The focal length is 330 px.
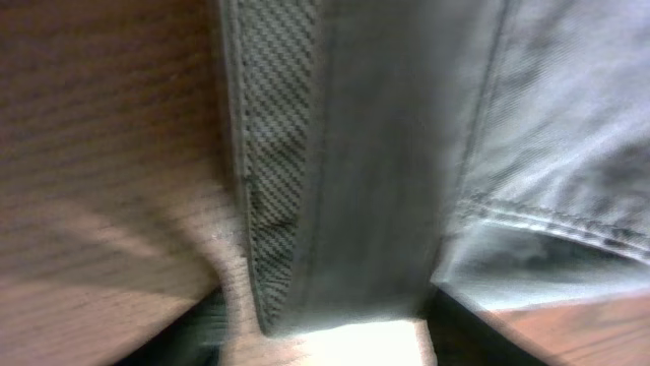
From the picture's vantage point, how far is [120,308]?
0.090 m

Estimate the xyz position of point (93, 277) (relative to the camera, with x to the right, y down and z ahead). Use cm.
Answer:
(-5.9, 2.4, 8.3)

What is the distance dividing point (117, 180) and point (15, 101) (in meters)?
0.022

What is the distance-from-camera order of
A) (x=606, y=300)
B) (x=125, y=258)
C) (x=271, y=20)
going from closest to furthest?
(x=271, y=20), (x=125, y=258), (x=606, y=300)

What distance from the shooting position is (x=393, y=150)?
0.270ft

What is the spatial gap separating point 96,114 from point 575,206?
0.141 meters

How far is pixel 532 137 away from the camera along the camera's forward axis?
0.299 feet

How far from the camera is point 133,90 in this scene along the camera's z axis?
0.063m

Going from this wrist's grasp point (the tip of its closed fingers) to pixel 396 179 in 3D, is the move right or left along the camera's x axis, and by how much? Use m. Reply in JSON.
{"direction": "right", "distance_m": 0.019}

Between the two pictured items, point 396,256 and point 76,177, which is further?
point 396,256

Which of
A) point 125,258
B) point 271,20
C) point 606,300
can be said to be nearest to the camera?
point 271,20

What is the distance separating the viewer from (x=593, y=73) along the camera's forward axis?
0.276ft

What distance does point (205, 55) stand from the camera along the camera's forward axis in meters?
0.062

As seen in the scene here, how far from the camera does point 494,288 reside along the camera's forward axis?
127 millimetres

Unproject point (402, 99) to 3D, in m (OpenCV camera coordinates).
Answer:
(0.017, -0.019, 0.075)

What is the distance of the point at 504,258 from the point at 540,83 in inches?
2.51

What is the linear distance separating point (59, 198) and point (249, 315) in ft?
0.201

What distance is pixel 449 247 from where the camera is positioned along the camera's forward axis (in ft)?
0.352

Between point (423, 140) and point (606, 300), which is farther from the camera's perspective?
point (606, 300)

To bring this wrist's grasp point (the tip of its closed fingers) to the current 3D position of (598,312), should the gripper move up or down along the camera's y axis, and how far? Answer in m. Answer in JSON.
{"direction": "down", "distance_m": 0.033}

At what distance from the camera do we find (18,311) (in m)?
0.083

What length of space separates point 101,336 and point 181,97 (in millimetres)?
76

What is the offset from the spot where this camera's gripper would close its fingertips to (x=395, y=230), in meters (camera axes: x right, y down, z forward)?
(0.021, -0.020, 0.001)

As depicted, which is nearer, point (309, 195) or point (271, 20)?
point (271, 20)

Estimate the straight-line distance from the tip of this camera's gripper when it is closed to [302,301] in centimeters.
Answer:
1.0

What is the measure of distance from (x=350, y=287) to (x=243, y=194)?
4.7 centimetres

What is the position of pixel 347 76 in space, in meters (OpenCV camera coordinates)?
(0.004, -0.023, 0.070)
